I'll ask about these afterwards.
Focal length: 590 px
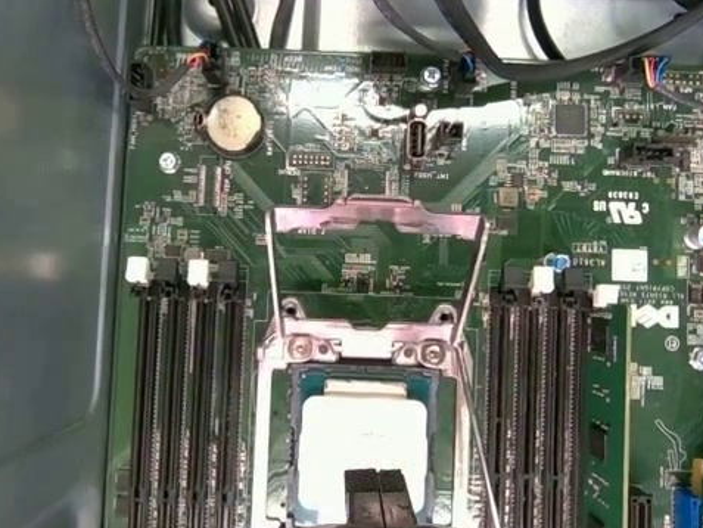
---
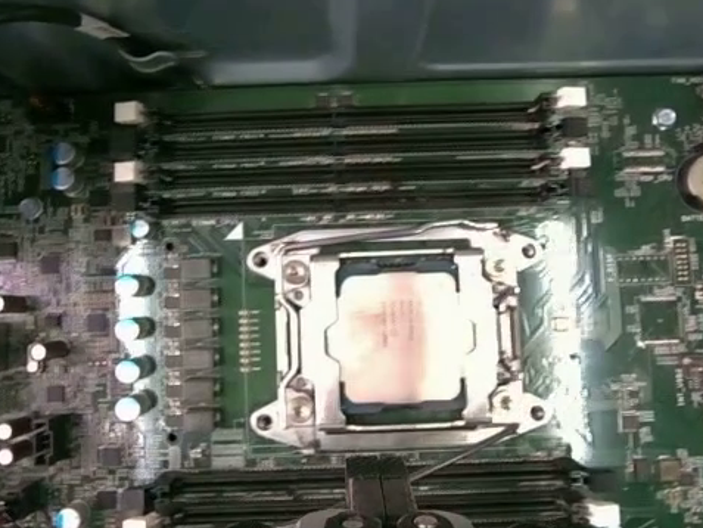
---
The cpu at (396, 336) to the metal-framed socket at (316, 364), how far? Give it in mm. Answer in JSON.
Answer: {"result_mm": 29}
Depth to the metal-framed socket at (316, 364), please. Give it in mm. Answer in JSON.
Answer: {"result_mm": 197}
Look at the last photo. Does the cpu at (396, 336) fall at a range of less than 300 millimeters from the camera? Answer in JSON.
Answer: {"result": true}
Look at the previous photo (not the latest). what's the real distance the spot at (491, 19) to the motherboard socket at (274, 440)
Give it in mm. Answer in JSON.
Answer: {"result_mm": 180}
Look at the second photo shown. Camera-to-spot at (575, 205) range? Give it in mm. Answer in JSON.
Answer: {"result_mm": 208}
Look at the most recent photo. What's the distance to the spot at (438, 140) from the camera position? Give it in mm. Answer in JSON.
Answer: {"result_mm": 205}
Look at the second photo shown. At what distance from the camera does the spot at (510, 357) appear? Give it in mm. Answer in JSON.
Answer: {"result_mm": 199}
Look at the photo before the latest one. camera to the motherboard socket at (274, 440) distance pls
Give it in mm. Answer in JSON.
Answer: {"result_mm": 206}
